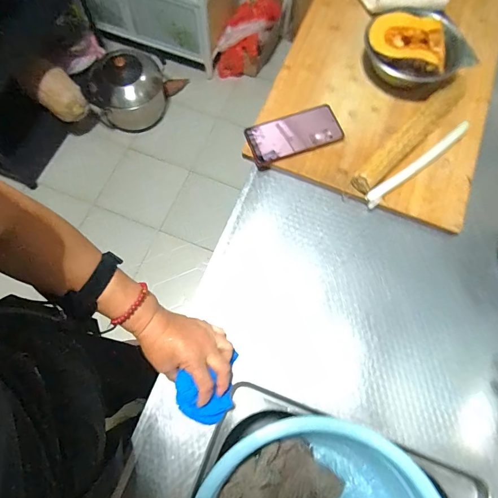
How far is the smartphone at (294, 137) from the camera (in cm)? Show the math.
Edge pixels: (250, 150), (336, 117)
Actual size parallel to the image plane ≈ 16.0 cm
Size in the image = √((336 − 250)² + (150 − 117)²) = 92 px
Focal length ≈ 350 px
Distance = focal length × actual size ÷ size in the image = 350 × 16.0 ÷ 92 = 60.9 cm
